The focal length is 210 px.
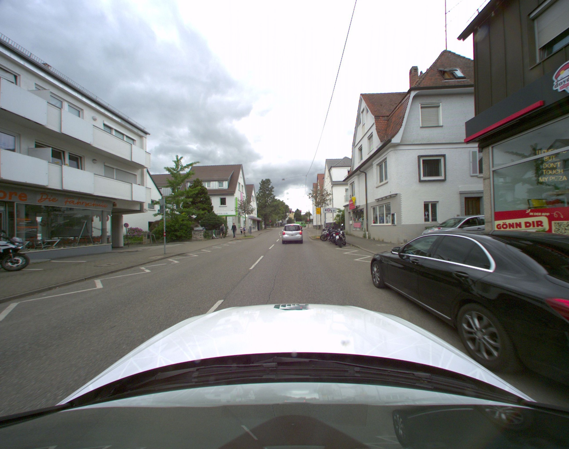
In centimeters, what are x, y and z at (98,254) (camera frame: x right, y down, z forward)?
(-1051, 172, 1176)

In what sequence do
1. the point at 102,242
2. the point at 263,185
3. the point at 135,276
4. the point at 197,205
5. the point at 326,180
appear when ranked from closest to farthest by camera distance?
the point at 135,276, the point at 102,242, the point at 197,205, the point at 326,180, the point at 263,185

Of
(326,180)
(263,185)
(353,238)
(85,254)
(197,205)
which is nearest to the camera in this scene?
(85,254)

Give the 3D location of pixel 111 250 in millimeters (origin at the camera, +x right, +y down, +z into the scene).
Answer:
(-11496, 1758, 13835)

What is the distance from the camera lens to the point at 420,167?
12.8 m

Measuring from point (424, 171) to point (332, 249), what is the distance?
729 centimetres

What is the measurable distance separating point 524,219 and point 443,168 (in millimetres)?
8114

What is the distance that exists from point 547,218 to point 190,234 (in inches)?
946

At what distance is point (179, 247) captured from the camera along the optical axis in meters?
15.8

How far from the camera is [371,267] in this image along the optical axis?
543 cm

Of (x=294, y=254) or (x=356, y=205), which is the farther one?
(x=356, y=205)

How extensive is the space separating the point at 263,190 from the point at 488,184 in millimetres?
70309

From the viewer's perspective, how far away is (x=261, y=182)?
76.3 meters

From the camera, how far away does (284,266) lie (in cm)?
763

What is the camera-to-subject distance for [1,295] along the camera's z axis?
5.10 m

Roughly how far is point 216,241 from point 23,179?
538 inches

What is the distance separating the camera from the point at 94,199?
13005mm

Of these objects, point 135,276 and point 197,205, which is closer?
point 135,276

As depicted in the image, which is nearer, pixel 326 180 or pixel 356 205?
pixel 356 205

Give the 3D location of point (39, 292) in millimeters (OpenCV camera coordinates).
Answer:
(-6517, 1789, 5571)

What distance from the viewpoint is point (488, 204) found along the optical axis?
696 centimetres

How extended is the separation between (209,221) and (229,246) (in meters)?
11.6

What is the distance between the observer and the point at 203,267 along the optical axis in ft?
26.6
